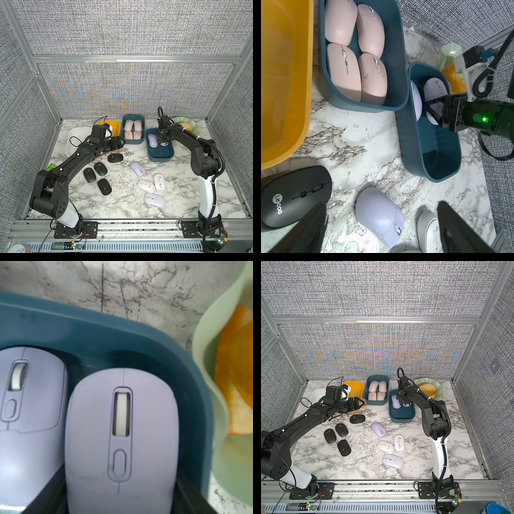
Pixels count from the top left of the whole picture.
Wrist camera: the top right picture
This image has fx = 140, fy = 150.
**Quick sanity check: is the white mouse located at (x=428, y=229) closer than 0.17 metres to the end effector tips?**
no

